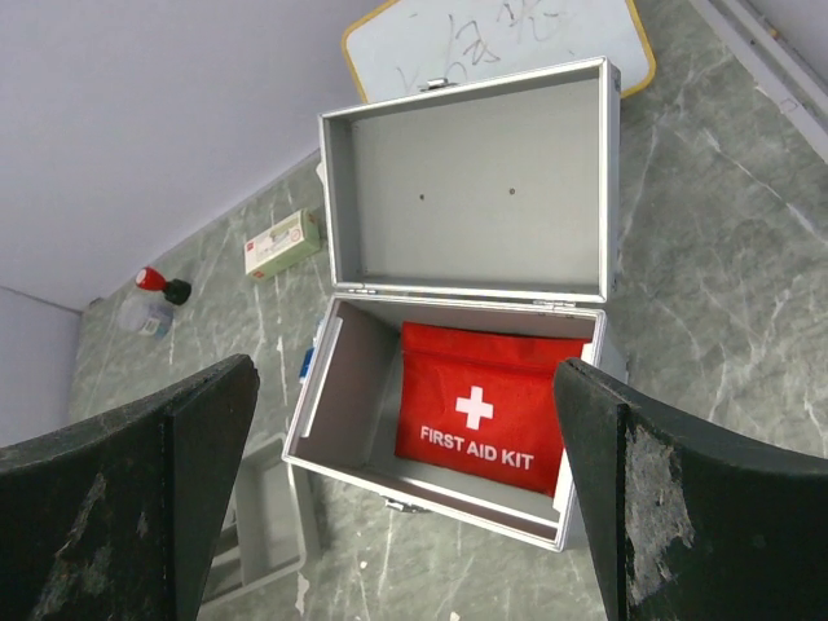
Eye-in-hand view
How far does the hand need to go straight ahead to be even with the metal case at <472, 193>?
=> It's 26.1 centimeters.
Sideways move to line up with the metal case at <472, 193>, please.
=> Maybe 4.3 centimeters to the right.
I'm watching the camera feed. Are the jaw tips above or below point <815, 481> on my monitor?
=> The jaw tips appear above point <815, 481> in the image.
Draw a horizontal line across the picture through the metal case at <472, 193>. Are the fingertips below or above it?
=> The fingertips appear below the metal case at <472, 193> in the picture.
